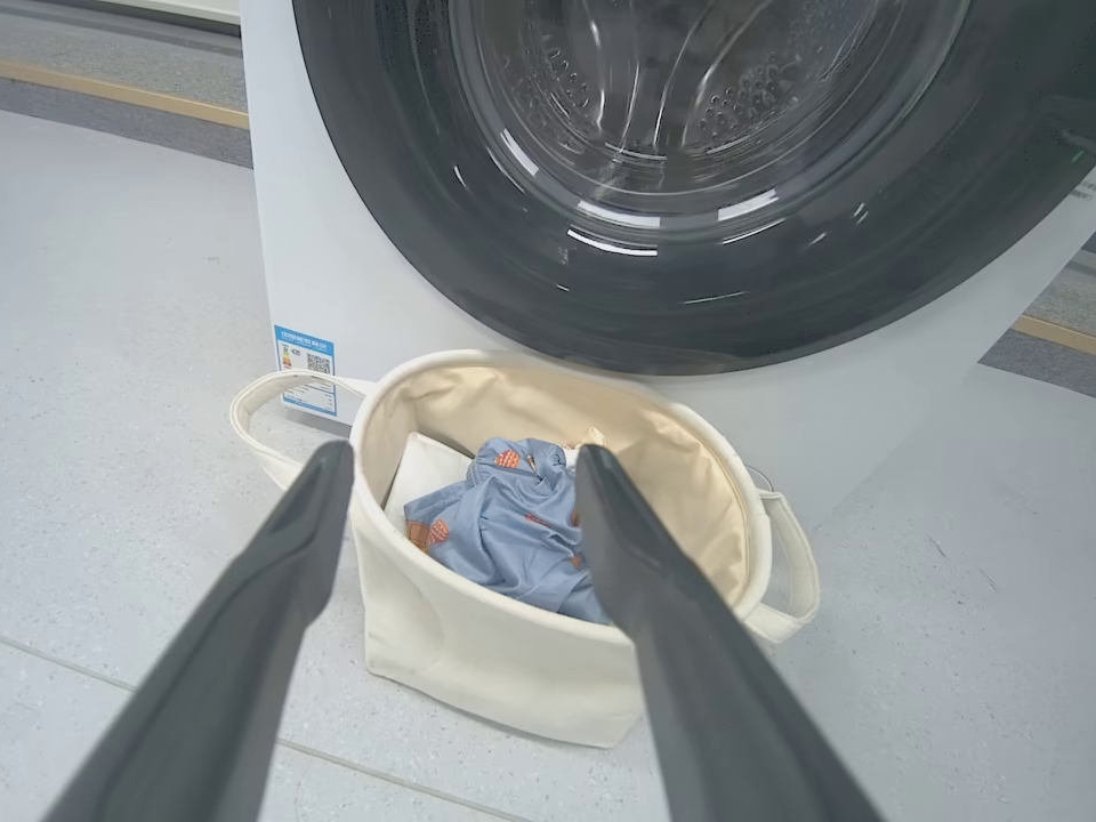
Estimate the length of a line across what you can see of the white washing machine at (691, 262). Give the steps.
Actual size ~ 62.1 cm
Opposite edges: (265, 262), (1065, 262)
Size in pixels = 1065 - 265 = 800 px
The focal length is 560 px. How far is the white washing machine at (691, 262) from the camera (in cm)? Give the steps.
Distance from the camera = focal length * actual size / size in pixels = 560 * 62.1 / 800 = 43.5 cm
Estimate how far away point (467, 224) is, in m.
0.421
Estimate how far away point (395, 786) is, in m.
0.435
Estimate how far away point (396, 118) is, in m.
0.386
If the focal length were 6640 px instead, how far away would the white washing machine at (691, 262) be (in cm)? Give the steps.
Distance from the camera = focal length * actual size / size in pixels = 6640 * 62.1 / 800 = 515.4 cm
